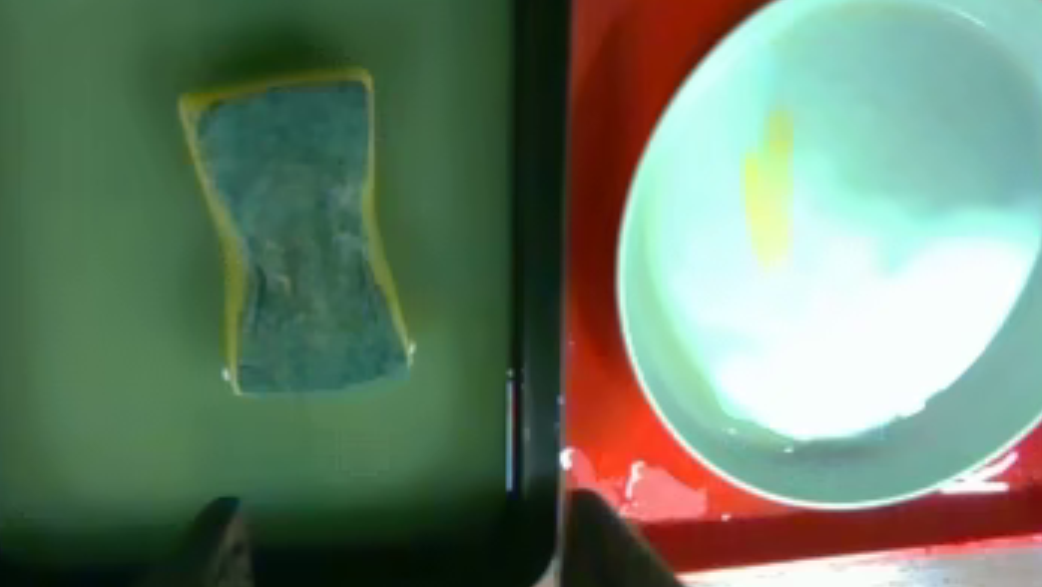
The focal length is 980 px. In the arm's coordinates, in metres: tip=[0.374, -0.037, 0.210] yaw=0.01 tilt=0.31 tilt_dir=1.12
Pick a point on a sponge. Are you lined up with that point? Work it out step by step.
Sponge: at (279, 136)
Spot straight below the gripper: (321, 200)
Error right in the image ≈ -0.012 m
Error up in the image ≈ 0.019 m
Image right, in the arm's axes = (cos(yaw), sin(yaw)) = (cos(0.01), sin(0.01)) = (1.000, 0.010)
Image up, in the arm's axes = (-sin(yaw), cos(yaw)) = (-0.010, 1.000)
Move = error right × image right + error up × image up = -0.012 × (1.000, 0.010) + 0.019 × (-0.010, 1.000) = (-0.012, 0.019) m
New position = tip + move = (0.374, -0.037) + (-0.012, 0.019) = (0.362, -0.018) m
Distance to move = √((-0.012)² + 0.019²) = 0.022 m
Lined up (within 0.02 m)? 0.022 ≥ 0.02, so no
